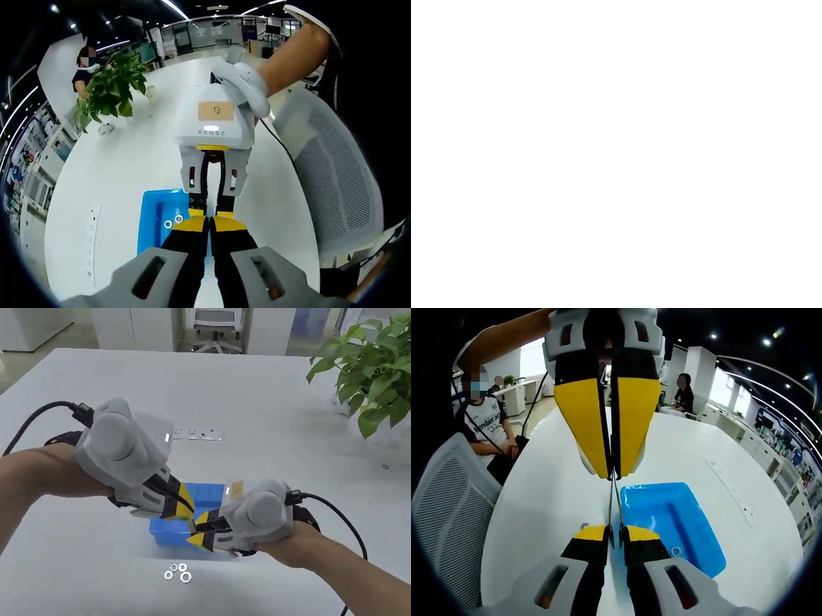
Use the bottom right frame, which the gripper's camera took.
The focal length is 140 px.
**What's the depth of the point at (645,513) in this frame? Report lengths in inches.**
8.7in

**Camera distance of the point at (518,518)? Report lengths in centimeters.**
17.1cm

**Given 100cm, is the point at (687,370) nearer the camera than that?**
nope

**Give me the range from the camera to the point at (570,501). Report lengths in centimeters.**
22.2cm

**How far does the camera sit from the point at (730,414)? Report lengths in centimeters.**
221.0cm

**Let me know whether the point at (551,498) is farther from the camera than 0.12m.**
yep

